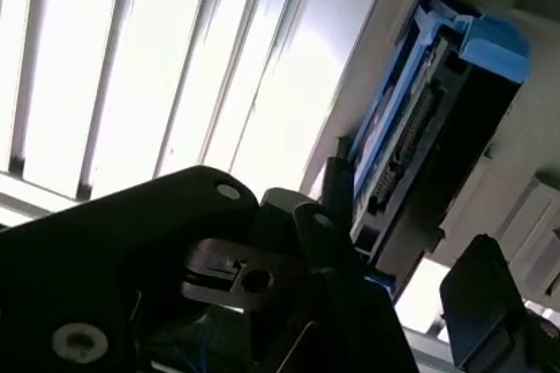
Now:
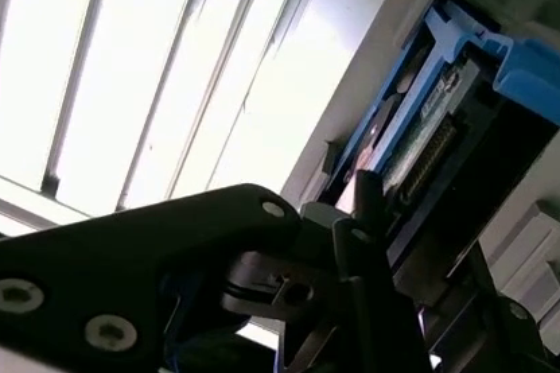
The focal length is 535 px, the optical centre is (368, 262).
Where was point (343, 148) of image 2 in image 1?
[353, 140]
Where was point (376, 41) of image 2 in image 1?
[371, 38]
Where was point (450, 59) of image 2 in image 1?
[429, 42]
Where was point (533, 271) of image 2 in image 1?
[539, 241]
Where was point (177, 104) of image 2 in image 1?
[194, 110]
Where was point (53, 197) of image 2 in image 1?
hidden
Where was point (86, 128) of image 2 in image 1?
[114, 138]
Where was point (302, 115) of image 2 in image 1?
[308, 111]
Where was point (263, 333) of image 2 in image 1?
hidden
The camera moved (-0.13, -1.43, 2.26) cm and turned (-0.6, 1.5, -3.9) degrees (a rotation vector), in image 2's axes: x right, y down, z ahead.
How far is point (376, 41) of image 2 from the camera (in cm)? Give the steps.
In image 1: (371, 38)
Lens distortion: small
With the camera's turn undone = (371, 38) rotated by (0.6, -1.5, 3.9) degrees = (372, 32)
Disparity in y = 32 - 41 = -9 px, too small to triangulate
Estimated depth ≈ 24.4 cm
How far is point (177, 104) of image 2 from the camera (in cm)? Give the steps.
In image 1: (194, 110)
Lens distortion: small
With the camera's turn undone = (194, 110) rotated by (0.6, -1.5, 3.9) degrees = (189, 90)
Disparity in y = 90 - 104 = -14 px
Pixels from centre = 90 - 262 = -172 px
Depth = (focal length · move down - pixels from centre · move ahead) / disparity = (535 · (-1.43) - (-172) · 2.26) / (-14) = (-765.05 - (-388.72)) / (-14) = -376.33 / (-14) = 26.9 cm
